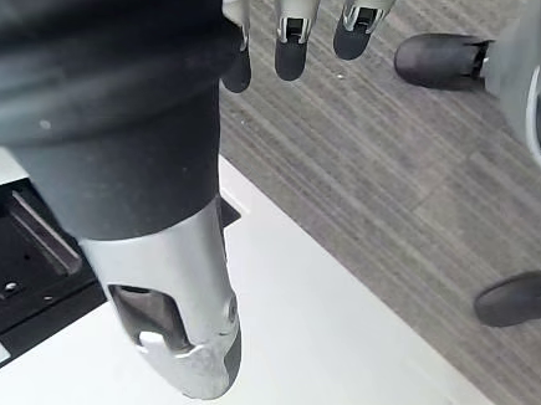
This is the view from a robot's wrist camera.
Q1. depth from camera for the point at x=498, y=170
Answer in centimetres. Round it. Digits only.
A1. 60

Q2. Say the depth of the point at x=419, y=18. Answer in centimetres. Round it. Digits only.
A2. 60

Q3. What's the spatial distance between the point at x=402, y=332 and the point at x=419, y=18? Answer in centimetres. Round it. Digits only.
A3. 52

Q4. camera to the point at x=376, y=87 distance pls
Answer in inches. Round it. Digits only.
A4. 25

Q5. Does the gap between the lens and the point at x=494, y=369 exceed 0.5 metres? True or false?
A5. True

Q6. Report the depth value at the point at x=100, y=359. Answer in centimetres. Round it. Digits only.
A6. 30

